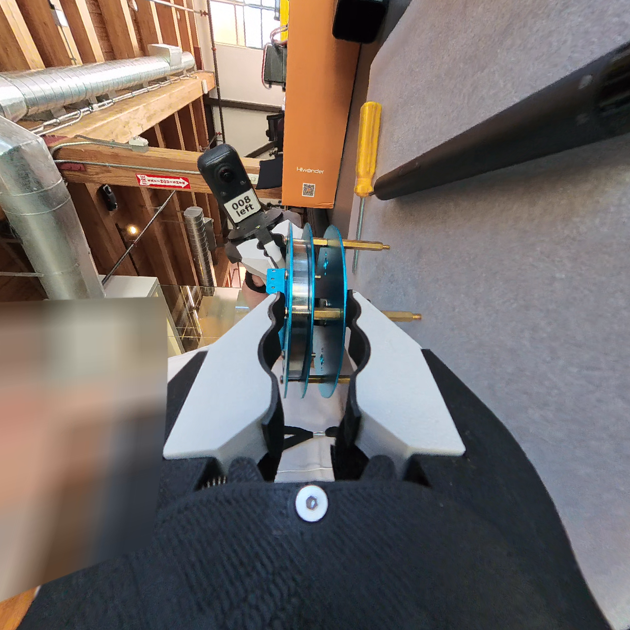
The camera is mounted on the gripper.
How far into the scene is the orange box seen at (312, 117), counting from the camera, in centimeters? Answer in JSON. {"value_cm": 35.9}
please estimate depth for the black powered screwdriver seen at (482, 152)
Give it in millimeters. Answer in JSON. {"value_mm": 88}
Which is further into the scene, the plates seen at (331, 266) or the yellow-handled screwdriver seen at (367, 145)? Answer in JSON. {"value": "yellow-handled screwdriver"}
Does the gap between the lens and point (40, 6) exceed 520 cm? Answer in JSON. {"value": false}
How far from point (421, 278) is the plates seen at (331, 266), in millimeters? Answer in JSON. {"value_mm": 52}
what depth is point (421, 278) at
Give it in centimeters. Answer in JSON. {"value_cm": 15.2}
